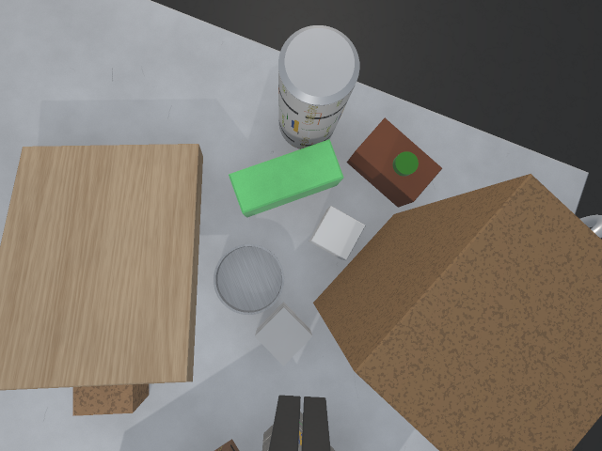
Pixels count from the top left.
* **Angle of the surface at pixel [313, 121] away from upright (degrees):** 0
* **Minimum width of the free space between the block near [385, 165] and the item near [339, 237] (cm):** 3.9
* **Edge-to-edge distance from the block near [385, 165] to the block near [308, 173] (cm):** 1.7
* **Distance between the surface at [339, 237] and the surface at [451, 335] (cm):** 19.3
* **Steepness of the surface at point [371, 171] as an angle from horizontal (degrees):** 89
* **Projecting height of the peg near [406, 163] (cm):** 0.8
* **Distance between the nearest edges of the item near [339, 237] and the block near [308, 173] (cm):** 1.8
